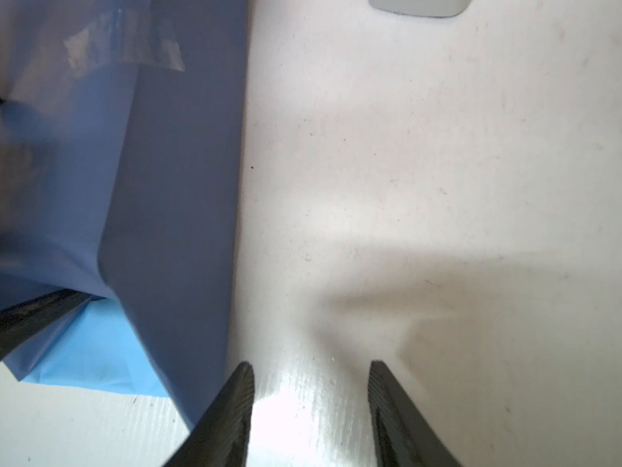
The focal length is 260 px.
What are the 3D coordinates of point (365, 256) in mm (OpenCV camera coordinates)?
(26, 10, 122)

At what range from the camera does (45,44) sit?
10.6 centimetres

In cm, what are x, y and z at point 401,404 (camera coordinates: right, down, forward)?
(2.6, 4.6, 7.6)

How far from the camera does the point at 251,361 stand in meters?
0.136

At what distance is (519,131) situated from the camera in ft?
0.353

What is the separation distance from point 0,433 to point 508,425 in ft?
1.075

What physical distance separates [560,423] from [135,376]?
20.6cm

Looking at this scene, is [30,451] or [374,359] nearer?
[374,359]

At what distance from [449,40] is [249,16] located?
13.0cm

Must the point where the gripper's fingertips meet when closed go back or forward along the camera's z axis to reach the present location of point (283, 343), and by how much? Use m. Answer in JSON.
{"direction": "forward", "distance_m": 0.035}

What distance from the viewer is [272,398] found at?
129mm

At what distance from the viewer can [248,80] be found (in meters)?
0.165

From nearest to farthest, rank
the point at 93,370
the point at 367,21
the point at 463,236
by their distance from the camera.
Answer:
the point at 463,236, the point at 367,21, the point at 93,370

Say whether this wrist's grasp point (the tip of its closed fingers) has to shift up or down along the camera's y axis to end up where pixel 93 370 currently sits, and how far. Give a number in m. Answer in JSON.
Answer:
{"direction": "down", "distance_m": 0.036}

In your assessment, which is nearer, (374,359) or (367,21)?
(374,359)

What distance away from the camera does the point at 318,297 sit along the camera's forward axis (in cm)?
12.8

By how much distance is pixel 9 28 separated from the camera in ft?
0.398

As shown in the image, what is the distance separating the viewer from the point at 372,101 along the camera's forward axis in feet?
0.435

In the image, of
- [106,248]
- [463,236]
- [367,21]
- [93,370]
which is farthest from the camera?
[93,370]

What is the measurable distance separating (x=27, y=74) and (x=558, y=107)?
22.0cm

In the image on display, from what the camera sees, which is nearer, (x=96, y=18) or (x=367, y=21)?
(x=96, y=18)

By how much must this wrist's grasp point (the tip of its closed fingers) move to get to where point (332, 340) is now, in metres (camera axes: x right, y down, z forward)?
(0.011, -0.002, 0.027)

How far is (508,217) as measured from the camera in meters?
0.104

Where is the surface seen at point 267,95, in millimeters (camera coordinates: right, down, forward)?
(-26, -79, 158)

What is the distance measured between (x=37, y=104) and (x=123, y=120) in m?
0.044

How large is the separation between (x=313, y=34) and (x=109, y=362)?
231mm

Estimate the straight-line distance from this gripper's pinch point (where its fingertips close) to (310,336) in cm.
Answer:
3.1
